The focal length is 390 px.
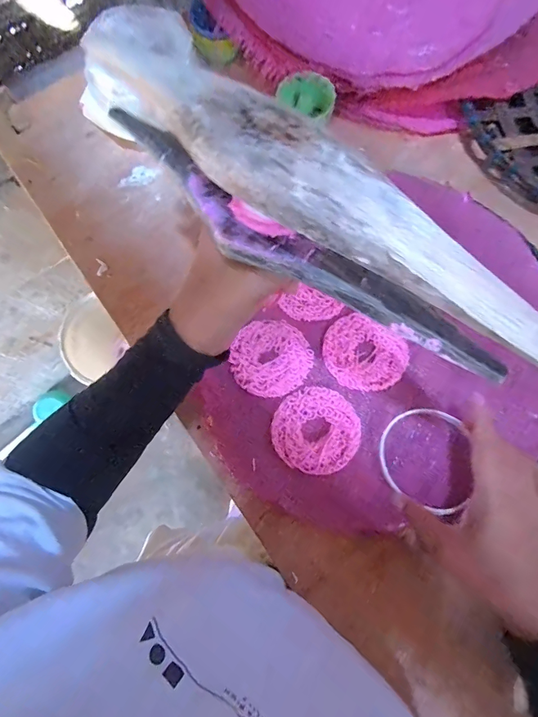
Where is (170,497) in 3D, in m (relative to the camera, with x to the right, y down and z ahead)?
(-0.313, 0.445, 1.233)

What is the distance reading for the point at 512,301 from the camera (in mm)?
161

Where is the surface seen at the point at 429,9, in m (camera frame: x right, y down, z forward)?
(0.187, -0.408, 0.451)

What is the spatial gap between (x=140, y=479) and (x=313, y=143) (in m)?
1.247

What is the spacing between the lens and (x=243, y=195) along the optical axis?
0.189 metres

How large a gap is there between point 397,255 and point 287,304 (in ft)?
0.737

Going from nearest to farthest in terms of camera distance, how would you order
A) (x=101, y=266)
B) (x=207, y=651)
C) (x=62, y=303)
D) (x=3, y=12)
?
1. (x=207, y=651)
2. (x=101, y=266)
3. (x=3, y=12)
4. (x=62, y=303)

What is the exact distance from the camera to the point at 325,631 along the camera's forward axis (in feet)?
0.960

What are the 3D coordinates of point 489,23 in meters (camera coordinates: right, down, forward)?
(0.243, -0.369, 0.425)

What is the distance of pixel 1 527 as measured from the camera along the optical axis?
0.254m

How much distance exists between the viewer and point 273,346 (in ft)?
1.254

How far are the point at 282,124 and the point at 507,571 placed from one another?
12.27 inches

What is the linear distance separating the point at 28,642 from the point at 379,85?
1.860ft

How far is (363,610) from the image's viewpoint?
13.53 inches

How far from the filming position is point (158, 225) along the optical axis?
0.425 metres

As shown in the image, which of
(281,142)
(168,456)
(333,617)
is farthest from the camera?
(168,456)

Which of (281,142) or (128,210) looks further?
(128,210)

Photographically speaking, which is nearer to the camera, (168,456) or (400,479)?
(400,479)

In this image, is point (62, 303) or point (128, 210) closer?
point (128, 210)

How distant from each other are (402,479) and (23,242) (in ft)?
2.669

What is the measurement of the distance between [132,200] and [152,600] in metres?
0.387

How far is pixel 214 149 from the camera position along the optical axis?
7.40 inches

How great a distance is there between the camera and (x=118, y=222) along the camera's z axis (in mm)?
425
